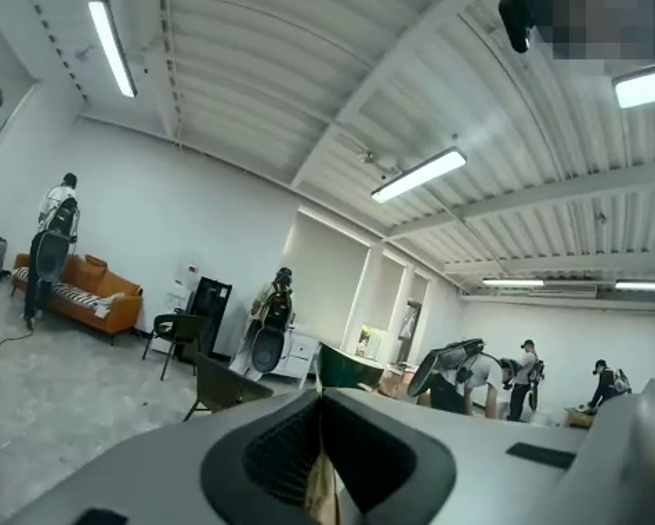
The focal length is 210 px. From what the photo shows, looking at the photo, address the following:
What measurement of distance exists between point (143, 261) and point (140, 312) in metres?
0.663

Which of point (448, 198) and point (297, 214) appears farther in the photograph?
point (297, 214)

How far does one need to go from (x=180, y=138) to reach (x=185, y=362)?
2966mm

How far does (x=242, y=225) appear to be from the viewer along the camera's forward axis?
2.823 meters

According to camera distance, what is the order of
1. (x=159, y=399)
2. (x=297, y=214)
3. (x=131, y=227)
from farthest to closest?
(x=297, y=214) > (x=131, y=227) > (x=159, y=399)

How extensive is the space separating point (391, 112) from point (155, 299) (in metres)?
3.321

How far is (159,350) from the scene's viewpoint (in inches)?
73.81

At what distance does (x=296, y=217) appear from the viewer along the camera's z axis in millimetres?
3318

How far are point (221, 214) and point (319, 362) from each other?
2.575 m

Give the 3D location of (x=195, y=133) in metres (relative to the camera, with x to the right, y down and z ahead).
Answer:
(-1.809, -1.885, 2.436)

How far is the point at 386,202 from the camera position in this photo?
3.063 metres

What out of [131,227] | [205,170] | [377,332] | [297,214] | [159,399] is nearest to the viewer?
[159,399]

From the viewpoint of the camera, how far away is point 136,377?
121.3 centimetres

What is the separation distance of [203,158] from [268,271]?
6.363 feet

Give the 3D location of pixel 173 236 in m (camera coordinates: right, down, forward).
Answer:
(-2.002, -0.386, 2.349)

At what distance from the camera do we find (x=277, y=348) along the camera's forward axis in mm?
1922

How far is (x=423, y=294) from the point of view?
14.976ft

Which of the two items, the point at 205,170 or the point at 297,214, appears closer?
the point at 205,170

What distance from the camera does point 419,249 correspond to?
407.9cm

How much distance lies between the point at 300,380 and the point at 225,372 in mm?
1932

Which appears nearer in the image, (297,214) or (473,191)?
(473,191)

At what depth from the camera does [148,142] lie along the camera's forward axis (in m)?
2.235

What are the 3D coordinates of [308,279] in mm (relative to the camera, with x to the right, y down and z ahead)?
(-296, 273, 3301)
